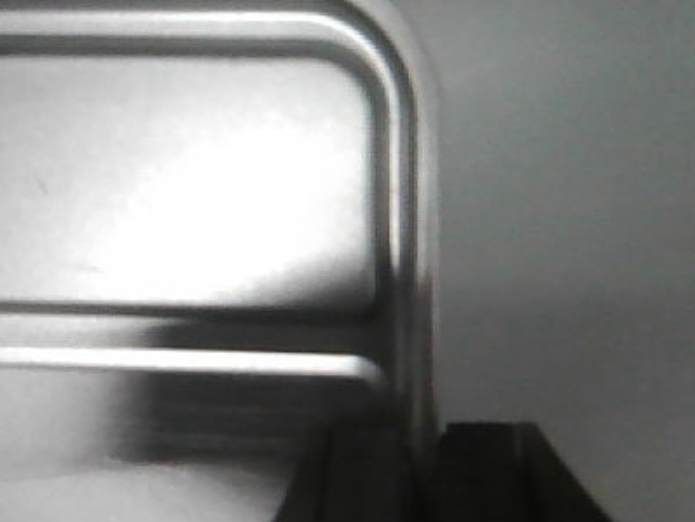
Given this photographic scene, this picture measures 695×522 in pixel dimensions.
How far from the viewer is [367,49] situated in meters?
0.119

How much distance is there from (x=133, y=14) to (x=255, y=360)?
0.052 m

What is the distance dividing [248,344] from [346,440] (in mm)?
27

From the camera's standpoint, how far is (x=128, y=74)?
0.423 feet

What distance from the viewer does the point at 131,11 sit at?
0.122 m

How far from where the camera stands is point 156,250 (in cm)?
13.2

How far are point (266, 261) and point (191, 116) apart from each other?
0.024m

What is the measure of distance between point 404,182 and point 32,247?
0.187 ft

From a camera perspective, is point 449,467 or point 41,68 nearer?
point 449,467

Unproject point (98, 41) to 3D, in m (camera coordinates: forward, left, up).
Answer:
(0.128, 0.036, 0.032)

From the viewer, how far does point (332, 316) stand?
5.07 inches

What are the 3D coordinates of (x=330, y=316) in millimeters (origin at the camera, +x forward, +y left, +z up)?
(129, 2, -8)

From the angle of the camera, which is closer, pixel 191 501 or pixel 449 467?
pixel 449 467

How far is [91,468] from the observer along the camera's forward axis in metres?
0.137

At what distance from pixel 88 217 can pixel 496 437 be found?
6.9cm

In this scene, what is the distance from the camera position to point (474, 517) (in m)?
0.093

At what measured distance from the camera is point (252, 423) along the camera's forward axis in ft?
0.429

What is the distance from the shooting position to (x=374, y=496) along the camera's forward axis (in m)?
0.097

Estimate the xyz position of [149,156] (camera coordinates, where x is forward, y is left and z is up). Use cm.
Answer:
(13.1, 2.9, 1.6)

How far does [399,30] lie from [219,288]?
0.046 meters
